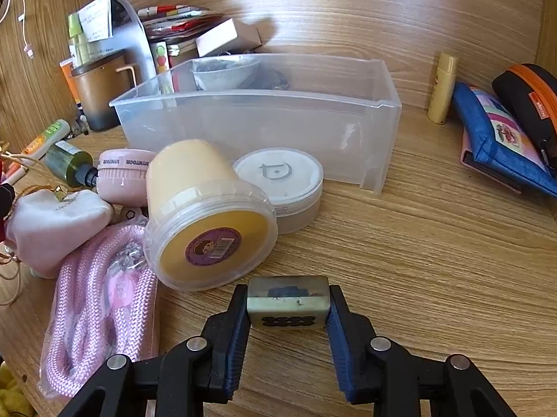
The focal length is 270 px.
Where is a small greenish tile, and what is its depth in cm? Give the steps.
Pixel: (288, 302)
Edges: (246, 301), (330, 301)
Apparent size = 330 − 246 = 84 px
Physical size ≈ 3.4 cm
Distance = focal length × physical size / apparent size = 270 × 3.4 / 84 = 10.9 cm
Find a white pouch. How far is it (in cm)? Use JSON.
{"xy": [55, 221], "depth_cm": 11.6}
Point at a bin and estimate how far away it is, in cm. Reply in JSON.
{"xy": [264, 122], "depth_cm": 18.8}
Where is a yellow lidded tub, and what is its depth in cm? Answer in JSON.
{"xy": [207, 221], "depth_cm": 10.6}
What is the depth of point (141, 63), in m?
0.310
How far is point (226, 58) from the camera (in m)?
0.294
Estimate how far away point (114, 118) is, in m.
0.325
